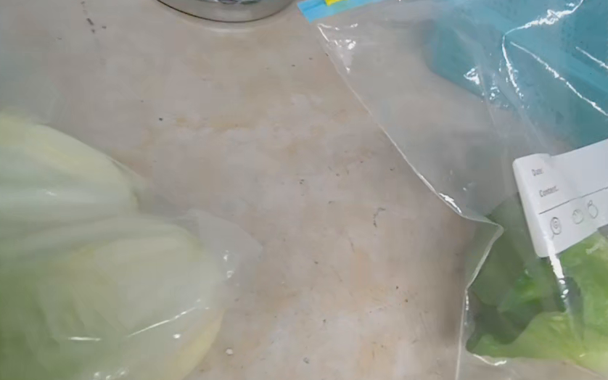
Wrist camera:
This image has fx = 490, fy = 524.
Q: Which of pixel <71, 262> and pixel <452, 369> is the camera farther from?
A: Pixel <452, 369>
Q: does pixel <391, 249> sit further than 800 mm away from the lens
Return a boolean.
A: False
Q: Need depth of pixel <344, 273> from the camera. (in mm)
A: About 336 mm
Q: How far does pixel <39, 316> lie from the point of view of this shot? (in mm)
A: About 208 mm
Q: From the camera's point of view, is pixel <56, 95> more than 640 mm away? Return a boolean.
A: False
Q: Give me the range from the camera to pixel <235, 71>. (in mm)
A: About 388 mm
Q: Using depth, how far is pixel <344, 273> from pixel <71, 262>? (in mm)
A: About 162 mm
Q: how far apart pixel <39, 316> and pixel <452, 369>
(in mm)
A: About 234 mm
